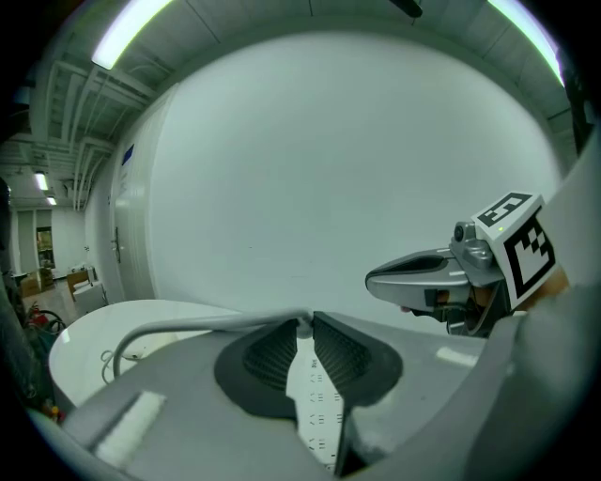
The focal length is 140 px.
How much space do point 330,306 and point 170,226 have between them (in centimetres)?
73.8

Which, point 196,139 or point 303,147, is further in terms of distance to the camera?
point 196,139

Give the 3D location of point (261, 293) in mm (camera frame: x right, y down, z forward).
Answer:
(-137, 176, 450)

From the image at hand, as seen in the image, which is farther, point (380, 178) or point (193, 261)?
point (193, 261)

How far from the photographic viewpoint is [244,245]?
0.443m

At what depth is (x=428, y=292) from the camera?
88mm

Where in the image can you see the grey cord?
(170, 330)

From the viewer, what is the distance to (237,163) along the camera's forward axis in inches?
16.50

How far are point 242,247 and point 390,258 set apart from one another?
17.90 inches

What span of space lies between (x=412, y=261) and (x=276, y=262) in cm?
35.6

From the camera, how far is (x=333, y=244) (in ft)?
1.290

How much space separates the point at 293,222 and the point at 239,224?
7.10 inches

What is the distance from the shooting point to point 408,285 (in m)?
0.103

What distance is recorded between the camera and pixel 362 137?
13.57 inches

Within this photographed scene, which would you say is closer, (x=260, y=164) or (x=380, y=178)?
(x=380, y=178)

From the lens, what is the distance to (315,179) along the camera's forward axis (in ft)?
1.258

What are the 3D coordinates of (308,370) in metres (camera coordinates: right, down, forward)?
(0.012, 0.264, 0.230)

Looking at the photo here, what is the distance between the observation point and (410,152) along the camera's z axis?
12.71 inches
